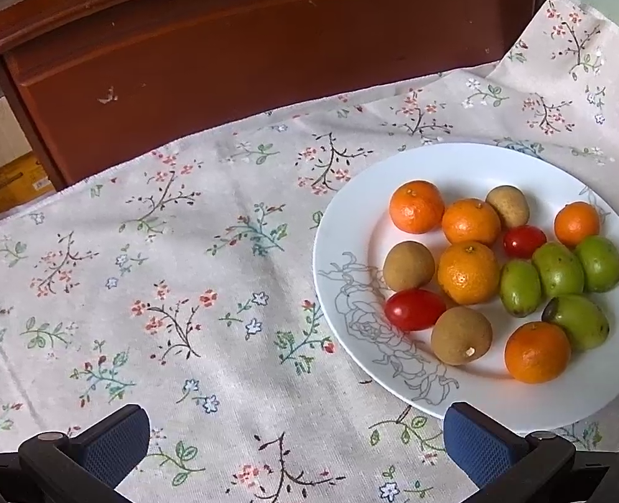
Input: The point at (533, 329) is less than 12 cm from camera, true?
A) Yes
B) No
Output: B)
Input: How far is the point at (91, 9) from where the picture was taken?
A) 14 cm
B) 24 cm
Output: B)
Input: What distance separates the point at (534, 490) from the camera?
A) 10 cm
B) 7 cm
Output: B)
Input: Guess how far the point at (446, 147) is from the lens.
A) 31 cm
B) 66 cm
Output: A)
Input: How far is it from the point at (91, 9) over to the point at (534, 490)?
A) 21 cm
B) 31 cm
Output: B)
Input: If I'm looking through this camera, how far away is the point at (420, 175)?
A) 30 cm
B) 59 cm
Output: A)
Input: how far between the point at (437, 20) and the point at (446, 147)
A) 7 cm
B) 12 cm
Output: B)
